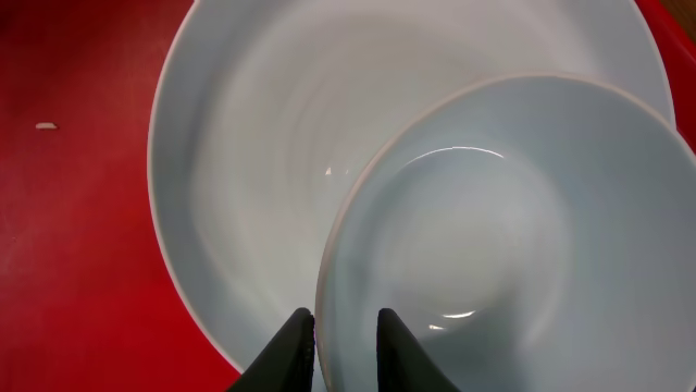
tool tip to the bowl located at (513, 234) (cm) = 7.6
